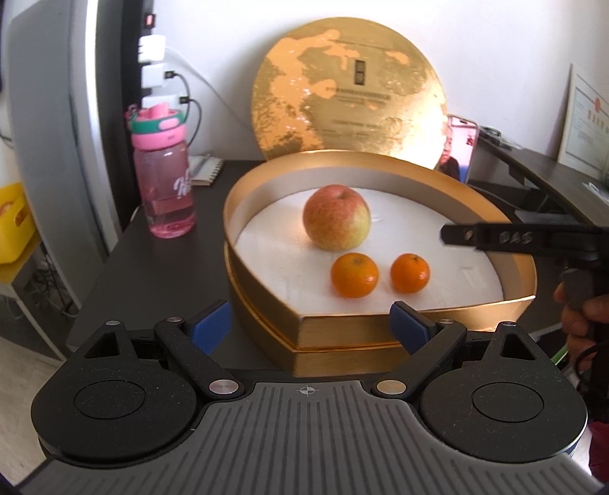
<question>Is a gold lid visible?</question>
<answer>yep</answer>
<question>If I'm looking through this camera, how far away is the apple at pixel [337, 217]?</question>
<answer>0.298 m</answer>
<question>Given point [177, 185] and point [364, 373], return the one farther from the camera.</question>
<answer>point [177, 185]</answer>
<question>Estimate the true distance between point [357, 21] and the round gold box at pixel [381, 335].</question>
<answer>0.503 m</answer>
